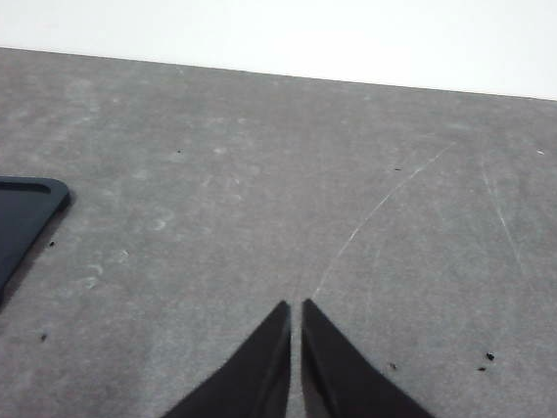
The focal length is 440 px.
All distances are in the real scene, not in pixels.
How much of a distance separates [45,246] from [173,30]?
0.45 metres

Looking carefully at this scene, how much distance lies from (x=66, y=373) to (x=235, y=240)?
0.465ft

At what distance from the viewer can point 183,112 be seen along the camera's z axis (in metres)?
0.53

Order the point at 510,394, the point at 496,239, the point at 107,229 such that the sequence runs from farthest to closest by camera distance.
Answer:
1. the point at 496,239
2. the point at 107,229
3. the point at 510,394

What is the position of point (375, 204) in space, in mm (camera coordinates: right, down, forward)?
(87, -4, 395)

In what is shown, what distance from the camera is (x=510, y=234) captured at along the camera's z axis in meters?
0.37

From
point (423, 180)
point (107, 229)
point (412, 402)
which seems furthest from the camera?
point (423, 180)

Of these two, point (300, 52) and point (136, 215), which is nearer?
point (136, 215)

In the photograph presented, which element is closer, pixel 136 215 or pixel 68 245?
pixel 68 245

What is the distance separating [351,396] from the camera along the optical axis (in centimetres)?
7.5

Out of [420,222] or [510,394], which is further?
[420,222]

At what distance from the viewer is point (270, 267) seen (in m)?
0.31

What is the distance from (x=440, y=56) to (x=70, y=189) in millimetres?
553

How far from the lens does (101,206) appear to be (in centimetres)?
35.6

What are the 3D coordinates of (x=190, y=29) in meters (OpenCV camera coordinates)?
(-0.128, -0.262, 0.653)

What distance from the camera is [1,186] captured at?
35.8 cm

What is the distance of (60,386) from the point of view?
0.23 meters

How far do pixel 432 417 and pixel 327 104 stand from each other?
0.56 m

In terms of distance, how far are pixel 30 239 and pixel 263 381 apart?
10.88 inches

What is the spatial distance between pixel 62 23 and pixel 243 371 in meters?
0.71

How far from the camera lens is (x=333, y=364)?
0.282 feet

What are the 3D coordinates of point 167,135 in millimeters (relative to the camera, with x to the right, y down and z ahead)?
(-117, -78, 473)

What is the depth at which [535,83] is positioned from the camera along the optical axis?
68.3cm
